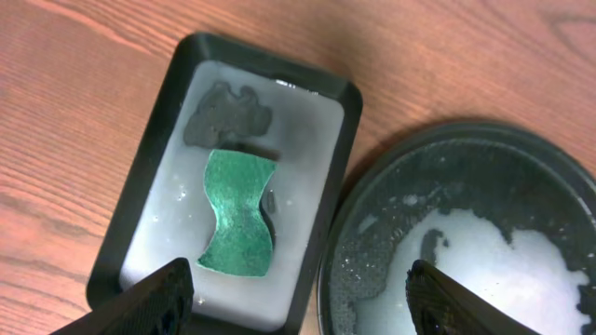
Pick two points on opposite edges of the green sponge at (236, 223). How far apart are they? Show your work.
Physical size ≈ 11.2 cm
Edges: (233, 275), (242, 152)
Size in pixels = √((242 - 233)² + (275 - 152)²) = 123 px
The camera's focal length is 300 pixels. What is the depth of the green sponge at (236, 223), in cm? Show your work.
Distance = focal length · physical size / size in pixels = 300 · 11.2 / 123 = 27.3 cm
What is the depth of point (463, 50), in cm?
35.8
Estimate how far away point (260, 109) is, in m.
0.322
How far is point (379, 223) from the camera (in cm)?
32.0
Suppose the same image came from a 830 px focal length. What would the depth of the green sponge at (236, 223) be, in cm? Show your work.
Distance = focal length · physical size / size in pixels = 830 · 11.2 / 123 = 75.6 cm
